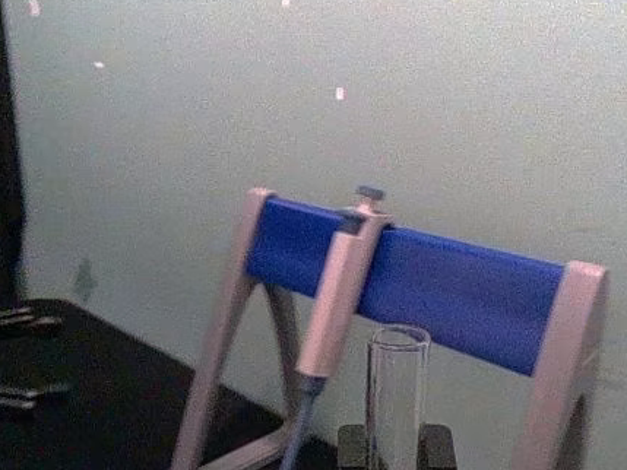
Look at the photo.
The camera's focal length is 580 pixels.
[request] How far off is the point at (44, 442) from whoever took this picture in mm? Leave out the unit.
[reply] 576
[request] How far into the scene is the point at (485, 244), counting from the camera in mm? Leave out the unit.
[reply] 472
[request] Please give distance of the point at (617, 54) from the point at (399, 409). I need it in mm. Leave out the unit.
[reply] 359
